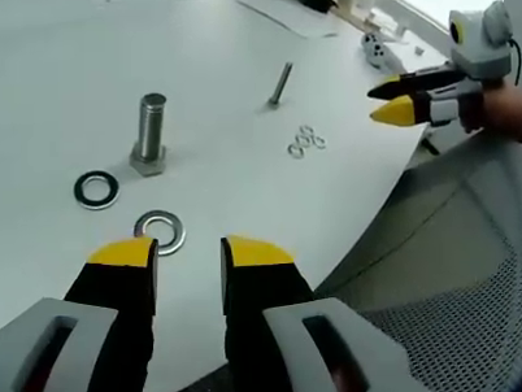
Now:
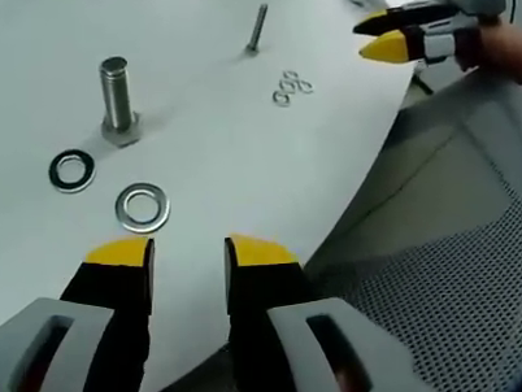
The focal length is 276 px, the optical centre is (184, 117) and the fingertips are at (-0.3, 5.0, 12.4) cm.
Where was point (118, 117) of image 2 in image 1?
[148, 148]
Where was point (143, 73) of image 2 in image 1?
[177, 111]
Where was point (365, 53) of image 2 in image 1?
[375, 116]
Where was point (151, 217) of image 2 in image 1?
[167, 242]
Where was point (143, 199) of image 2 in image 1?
[161, 225]
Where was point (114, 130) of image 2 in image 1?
[142, 160]
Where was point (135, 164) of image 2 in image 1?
[158, 193]
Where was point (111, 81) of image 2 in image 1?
[149, 114]
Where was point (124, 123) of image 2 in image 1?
[151, 155]
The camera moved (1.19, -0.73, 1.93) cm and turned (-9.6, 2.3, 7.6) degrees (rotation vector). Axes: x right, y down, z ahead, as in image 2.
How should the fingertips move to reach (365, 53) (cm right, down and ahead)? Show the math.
In image 1: (375, 116)
Lens distortion: too large to triangulate
Depth by eye ~ 21.6 cm
Right of the camera ~ 17.2 cm
Down from the camera ~ -6.1 cm
Offset = (right, down, depth) - fingertips = (17.2, -6.1, 21.6) - (-0.3, 5.0, 12.4) = (17.5, -11.1, 9.2) cm
Would closing now pinch that exact spot? no
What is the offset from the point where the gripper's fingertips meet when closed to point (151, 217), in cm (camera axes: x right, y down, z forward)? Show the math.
In image 1: (167, 242)
Lens distortion: too large to triangulate
Depth by eye ~ 17.4 cm
Right of the camera ~ -2.2 cm
Down from the camera ~ 6.6 cm
Offset = (right, down, depth) - fingertips = (-2.2, 6.6, 17.4) - (-0.3, 5.0, 12.4) = (-1.9, 1.6, 5.0) cm
Would closing now pinch that exact spot? no
